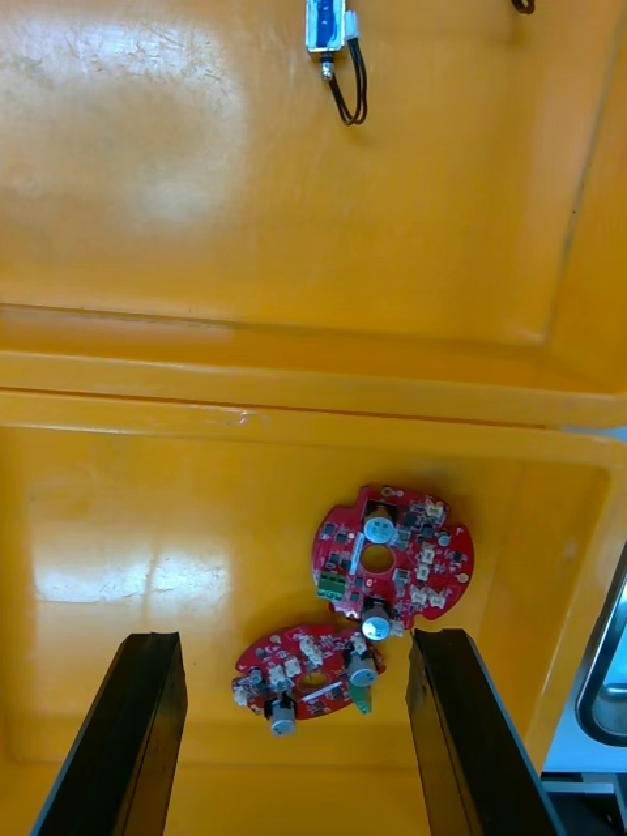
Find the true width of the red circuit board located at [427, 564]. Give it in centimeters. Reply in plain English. The red circuit board located at [427, 564] has a width of 9.1 centimeters.
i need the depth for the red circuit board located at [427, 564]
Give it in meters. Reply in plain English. From the lens, the red circuit board located at [427, 564] is about 0.285 meters away.
